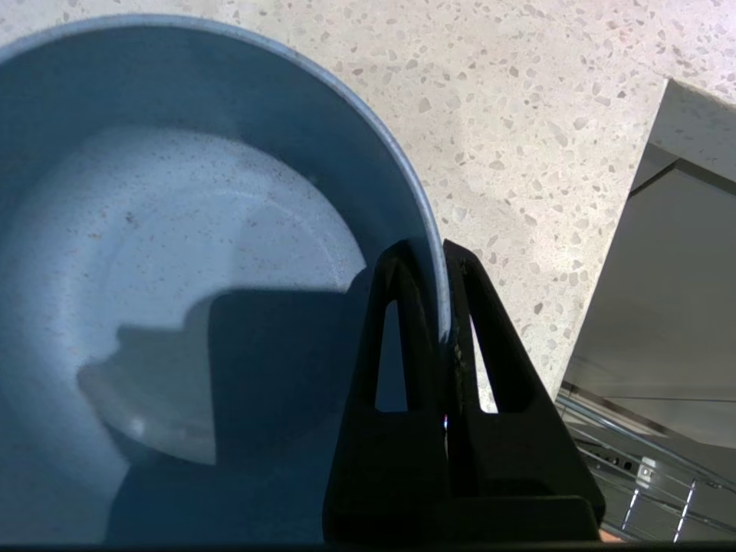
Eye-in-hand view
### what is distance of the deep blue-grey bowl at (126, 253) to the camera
15.7 centimetres

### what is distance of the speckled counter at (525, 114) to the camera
17.2 centimetres

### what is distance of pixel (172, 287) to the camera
15.9 centimetres

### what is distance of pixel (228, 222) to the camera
15.9 centimetres

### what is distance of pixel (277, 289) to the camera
16.0 centimetres

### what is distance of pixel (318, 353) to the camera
15.9 centimetres

